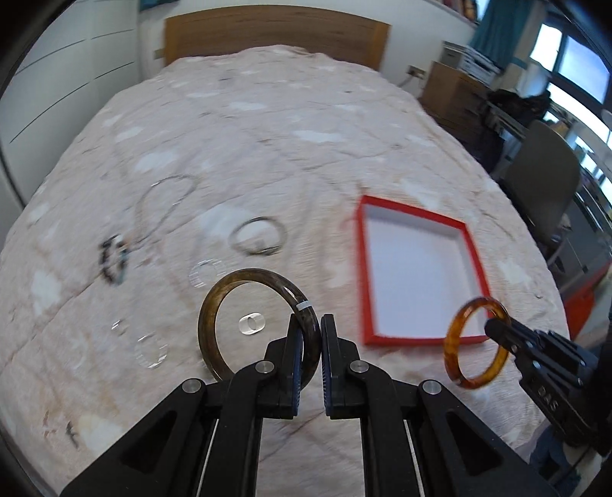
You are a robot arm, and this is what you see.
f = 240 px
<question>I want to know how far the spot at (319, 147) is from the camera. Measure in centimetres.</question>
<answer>Its depth is about 47 centimetres.</answer>
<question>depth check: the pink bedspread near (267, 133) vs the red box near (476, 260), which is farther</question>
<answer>That's the pink bedspread.</answer>
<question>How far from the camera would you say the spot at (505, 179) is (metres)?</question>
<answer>Looks like 0.88 metres.</answer>
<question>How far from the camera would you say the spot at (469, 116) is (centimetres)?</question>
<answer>Somewhere near 121 centimetres.</answer>
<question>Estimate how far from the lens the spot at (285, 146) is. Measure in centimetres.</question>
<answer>About 45 centimetres from the camera.</answer>
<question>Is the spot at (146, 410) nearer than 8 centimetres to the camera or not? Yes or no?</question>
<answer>No</answer>
